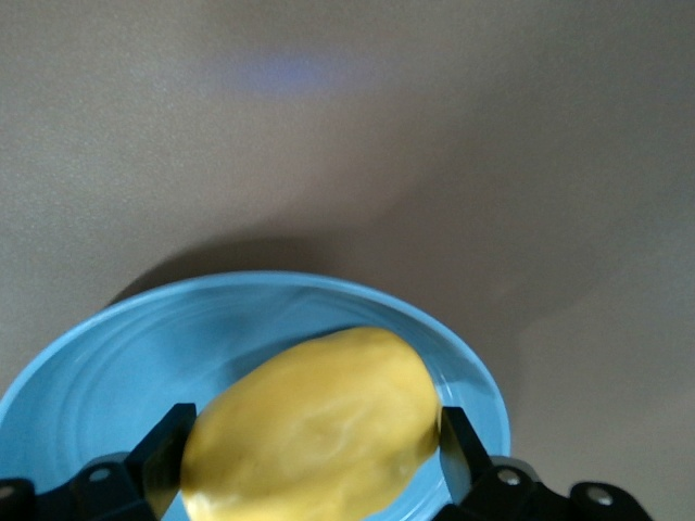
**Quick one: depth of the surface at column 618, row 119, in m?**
approximately 0.146m

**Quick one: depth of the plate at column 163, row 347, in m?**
approximately 0.153m

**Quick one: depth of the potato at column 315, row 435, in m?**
approximately 0.128m

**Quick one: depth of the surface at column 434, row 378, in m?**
approximately 0.172m

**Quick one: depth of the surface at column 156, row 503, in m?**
approximately 0.118m

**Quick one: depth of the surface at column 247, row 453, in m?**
approximately 0.124m

